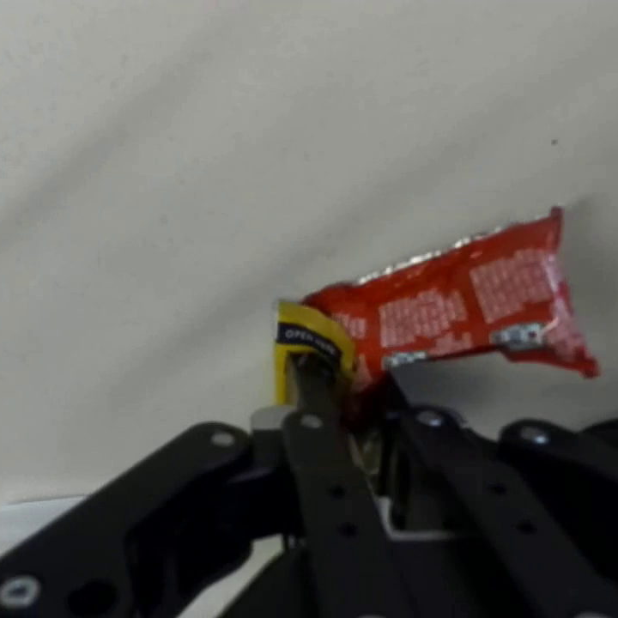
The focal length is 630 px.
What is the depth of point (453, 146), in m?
0.148
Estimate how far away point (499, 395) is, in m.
0.176
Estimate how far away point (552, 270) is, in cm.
13.9
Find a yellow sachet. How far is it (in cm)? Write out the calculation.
Pixel: (315, 329)
Edges: (274, 353), (354, 353)
Apparent size = 354 - 274 = 80 px
Real size ~ 2.1 cm
Depth = focal length * real size / apparent size = 630 * 2.1 / 80 = 16.5 cm
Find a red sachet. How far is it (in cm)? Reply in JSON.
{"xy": [470, 295], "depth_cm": 14.5}
